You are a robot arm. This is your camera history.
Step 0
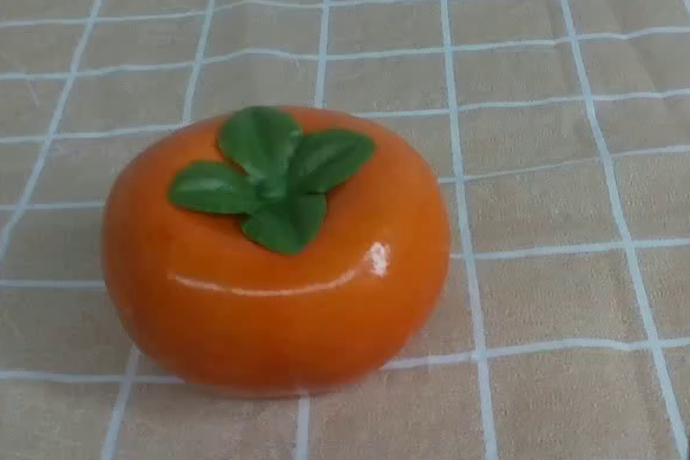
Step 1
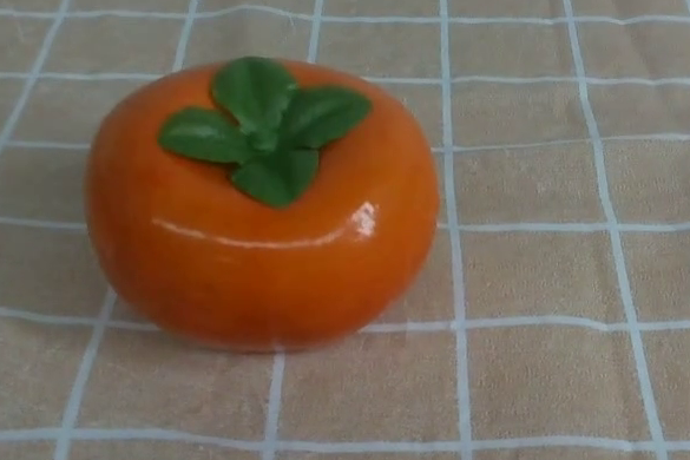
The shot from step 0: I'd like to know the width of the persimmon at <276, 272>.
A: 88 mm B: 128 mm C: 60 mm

A

